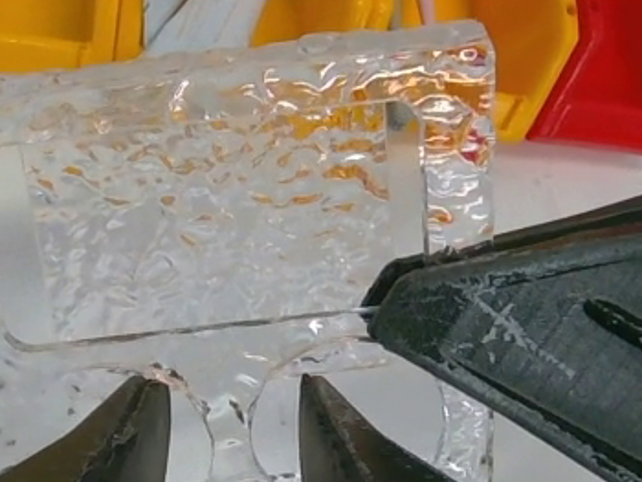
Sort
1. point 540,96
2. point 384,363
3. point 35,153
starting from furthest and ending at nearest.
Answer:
point 540,96 > point 384,363 > point 35,153

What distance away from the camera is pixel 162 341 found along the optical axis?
12.6 centimetres

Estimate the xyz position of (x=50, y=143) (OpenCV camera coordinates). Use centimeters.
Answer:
(-4.5, -1.6, 11.6)

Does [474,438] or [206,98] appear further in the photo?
[474,438]

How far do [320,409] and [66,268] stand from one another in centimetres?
5.0

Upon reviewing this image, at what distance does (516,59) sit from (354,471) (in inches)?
15.35

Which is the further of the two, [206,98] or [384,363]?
[384,363]

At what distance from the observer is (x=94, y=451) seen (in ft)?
0.309

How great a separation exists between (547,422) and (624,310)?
23 millimetres

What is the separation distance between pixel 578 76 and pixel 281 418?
344mm

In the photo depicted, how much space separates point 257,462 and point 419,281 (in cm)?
4.9

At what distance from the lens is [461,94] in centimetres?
12.3

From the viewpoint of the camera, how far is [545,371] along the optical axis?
0.418ft

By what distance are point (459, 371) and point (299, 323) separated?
29mm

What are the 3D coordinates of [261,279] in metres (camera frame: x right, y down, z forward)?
(-0.011, 0.007, 0.127)

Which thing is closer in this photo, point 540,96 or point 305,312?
point 305,312

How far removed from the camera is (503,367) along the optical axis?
12.7 cm

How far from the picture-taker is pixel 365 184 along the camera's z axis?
125mm

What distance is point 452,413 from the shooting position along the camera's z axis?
14.7 cm

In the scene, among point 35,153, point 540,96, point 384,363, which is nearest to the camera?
point 35,153

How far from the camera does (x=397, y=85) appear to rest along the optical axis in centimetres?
12.2

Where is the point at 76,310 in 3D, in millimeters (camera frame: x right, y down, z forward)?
(-43, 12, 122)

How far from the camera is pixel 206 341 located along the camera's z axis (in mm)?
128
